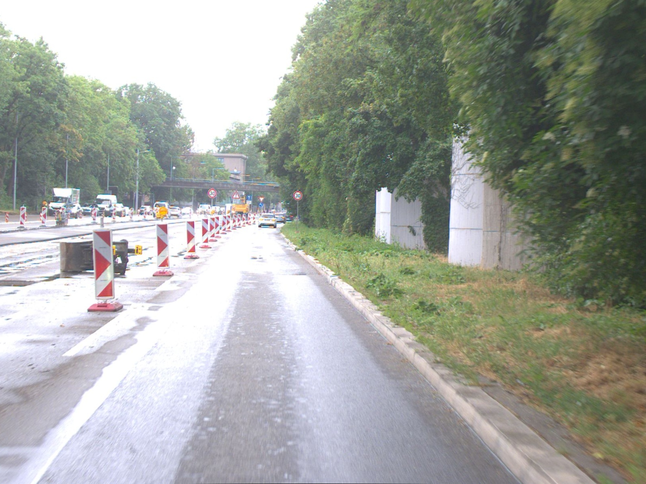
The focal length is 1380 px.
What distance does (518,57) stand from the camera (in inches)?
382

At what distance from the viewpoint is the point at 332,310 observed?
21.5 meters

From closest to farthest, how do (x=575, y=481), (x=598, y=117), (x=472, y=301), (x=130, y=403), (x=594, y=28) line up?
(x=575, y=481) → (x=594, y=28) → (x=598, y=117) → (x=130, y=403) → (x=472, y=301)

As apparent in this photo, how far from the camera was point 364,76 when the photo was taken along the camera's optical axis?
178ft

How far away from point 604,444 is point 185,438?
112 inches

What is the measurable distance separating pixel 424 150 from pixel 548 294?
22.4 m

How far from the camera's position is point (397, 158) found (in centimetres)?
4675

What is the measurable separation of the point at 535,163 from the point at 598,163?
3615 mm

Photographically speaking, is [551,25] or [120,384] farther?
[120,384]

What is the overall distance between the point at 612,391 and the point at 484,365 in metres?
1.73

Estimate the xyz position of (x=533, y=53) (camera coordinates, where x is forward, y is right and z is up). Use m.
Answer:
(10.81, 1.64, 1.46)

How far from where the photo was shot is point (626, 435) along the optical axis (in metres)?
8.86

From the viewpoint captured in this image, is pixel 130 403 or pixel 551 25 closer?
pixel 551 25

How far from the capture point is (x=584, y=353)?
12.9 meters

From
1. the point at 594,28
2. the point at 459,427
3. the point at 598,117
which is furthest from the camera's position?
the point at 459,427

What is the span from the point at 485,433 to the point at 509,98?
237cm

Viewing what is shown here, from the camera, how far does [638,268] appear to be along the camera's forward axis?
1430 centimetres

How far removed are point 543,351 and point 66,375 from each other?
14.6ft

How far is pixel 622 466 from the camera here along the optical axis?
767 cm

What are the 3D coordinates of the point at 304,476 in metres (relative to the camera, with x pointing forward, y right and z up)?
(8.06, -0.11, -1.36)

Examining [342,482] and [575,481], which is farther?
[342,482]

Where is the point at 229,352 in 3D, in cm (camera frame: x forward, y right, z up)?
(1508, -103, -120)

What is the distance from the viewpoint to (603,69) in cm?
806
